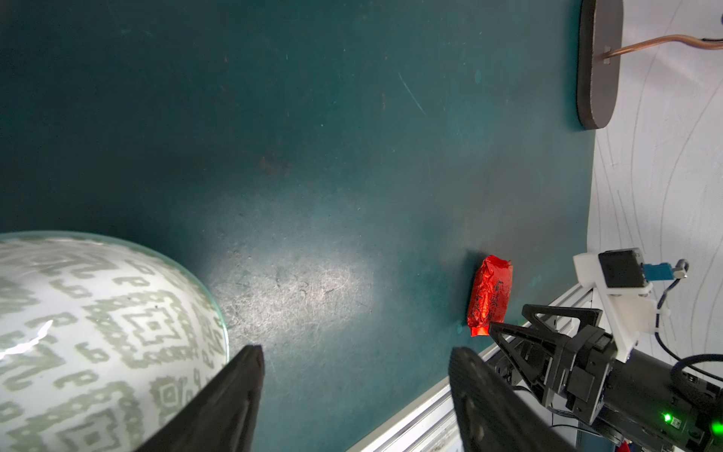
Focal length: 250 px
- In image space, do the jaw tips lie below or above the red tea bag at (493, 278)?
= below
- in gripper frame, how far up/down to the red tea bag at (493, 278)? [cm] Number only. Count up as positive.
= -10.4
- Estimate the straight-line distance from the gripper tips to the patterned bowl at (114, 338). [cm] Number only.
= 13.5
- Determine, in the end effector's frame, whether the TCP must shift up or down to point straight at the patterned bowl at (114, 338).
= down
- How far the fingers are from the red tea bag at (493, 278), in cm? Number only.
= 25.7
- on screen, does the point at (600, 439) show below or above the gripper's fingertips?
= below
